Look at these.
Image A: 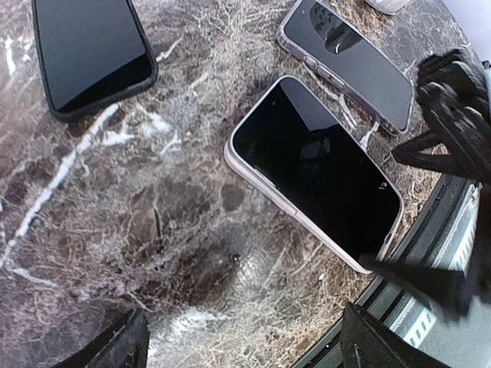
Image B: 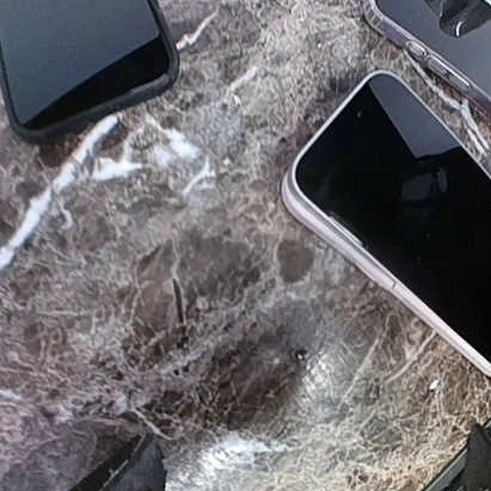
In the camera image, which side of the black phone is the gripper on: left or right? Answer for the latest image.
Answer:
right
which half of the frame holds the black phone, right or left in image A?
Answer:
left
